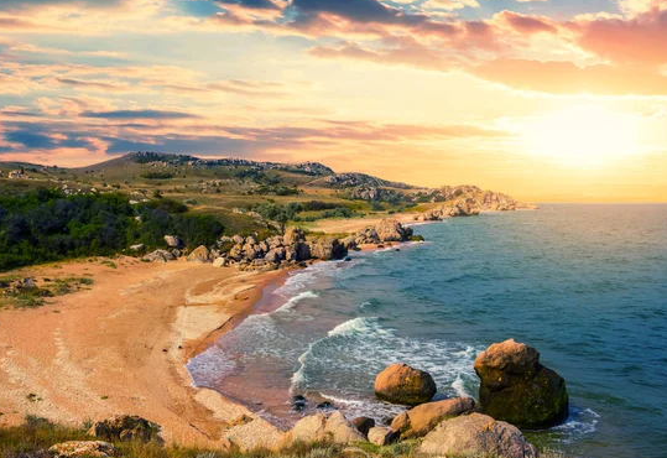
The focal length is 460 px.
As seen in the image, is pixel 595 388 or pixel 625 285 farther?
pixel 625 285

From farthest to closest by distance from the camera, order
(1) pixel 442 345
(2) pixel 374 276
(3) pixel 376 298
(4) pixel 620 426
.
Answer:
1. (2) pixel 374 276
2. (3) pixel 376 298
3. (1) pixel 442 345
4. (4) pixel 620 426

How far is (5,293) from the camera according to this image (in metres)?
35.3

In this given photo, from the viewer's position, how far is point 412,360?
2874 centimetres

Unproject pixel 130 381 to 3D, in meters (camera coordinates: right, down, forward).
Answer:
(-10.66, 8.03, 23.74)

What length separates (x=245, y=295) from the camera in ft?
148

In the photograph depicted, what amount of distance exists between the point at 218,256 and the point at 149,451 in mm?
50579

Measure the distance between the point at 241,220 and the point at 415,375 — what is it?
5591 cm

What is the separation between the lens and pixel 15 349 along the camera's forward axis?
85.7ft

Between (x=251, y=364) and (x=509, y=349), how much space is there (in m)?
14.8

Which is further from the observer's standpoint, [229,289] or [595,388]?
[229,289]

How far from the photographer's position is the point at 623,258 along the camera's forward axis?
245ft

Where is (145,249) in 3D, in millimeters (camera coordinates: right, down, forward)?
(-24924, 2734, 59881)

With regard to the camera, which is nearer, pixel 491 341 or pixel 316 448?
pixel 316 448

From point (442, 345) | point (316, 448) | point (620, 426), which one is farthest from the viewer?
point (442, 345)

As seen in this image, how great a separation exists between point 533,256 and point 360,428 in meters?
65.4

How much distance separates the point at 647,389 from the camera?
24992 millimetres

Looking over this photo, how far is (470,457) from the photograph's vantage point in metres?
13.0

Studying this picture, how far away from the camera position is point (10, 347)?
2636cm

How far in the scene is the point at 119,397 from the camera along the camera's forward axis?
21.6 m

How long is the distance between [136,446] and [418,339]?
25320mm

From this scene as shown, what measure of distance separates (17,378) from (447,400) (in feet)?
68.8

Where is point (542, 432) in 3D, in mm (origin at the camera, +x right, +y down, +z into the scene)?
(9299, 9076, 20698)
